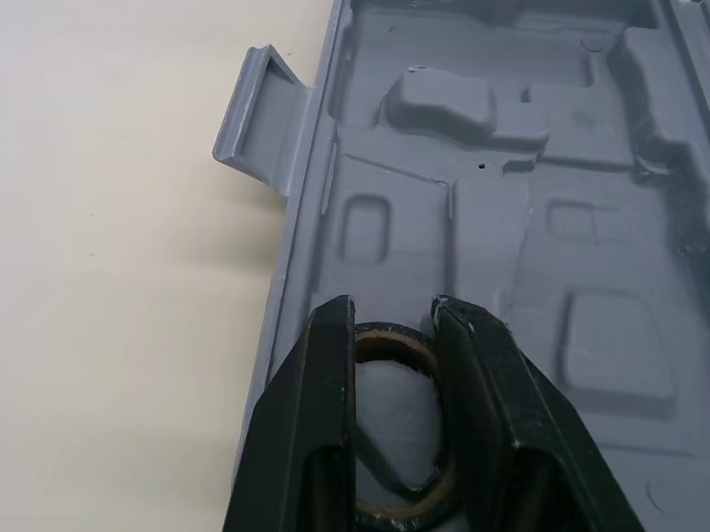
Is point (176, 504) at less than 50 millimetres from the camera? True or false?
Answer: False
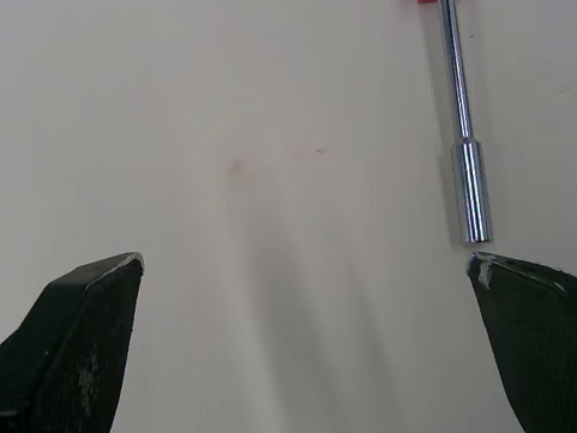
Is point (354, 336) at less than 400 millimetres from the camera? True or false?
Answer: True
